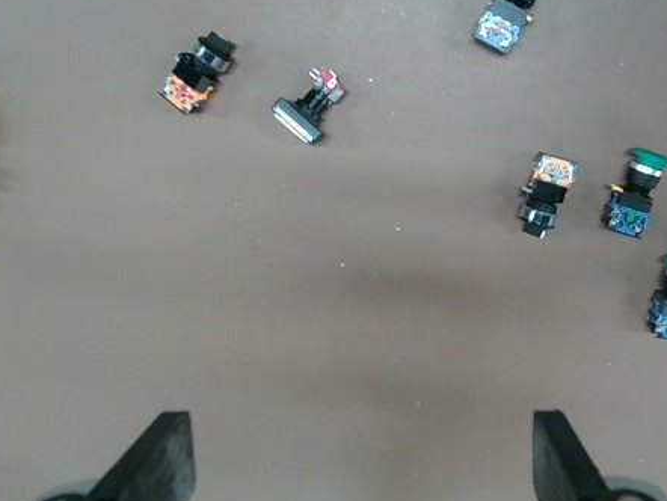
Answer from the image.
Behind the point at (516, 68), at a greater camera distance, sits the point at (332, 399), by 12.4 centimeters.
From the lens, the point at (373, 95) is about 54.5 centimeters away.
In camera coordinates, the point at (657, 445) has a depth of 58.8 centimeters.
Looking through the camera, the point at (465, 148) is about 54.2 centimeters away.
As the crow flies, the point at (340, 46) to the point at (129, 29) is 20.5 centimeters.
